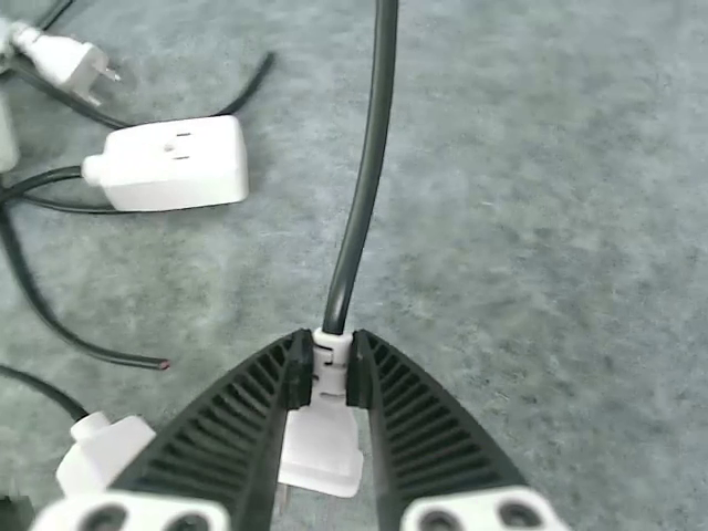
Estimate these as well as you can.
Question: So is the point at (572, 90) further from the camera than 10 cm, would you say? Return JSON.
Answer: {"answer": true}

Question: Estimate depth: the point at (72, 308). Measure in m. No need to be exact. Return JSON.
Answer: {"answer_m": 0.20}

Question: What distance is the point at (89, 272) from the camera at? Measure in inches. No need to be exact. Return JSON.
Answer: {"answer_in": 8}

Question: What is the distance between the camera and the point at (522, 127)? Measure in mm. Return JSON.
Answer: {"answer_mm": 211}

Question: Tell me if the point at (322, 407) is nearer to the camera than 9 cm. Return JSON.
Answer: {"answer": false}

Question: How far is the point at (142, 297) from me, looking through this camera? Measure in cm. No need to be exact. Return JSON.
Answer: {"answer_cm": 20}

